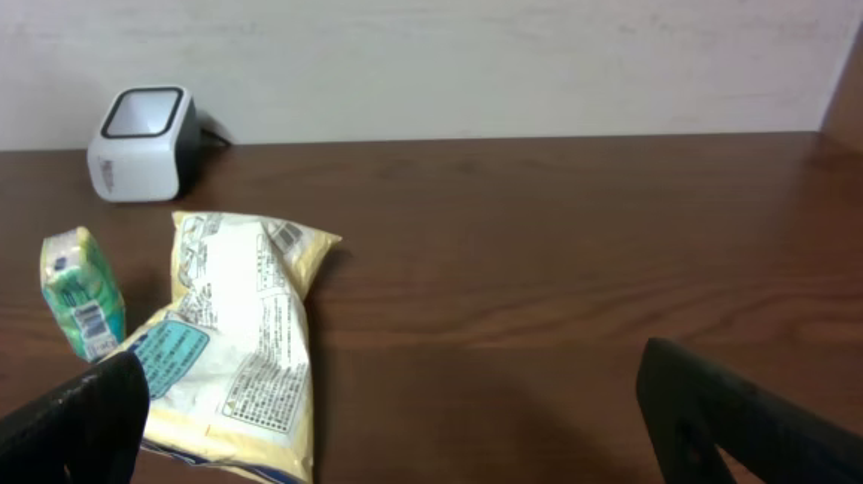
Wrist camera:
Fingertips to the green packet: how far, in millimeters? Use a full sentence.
Measured from the fingertips, the green packet is 262 millimetres away.
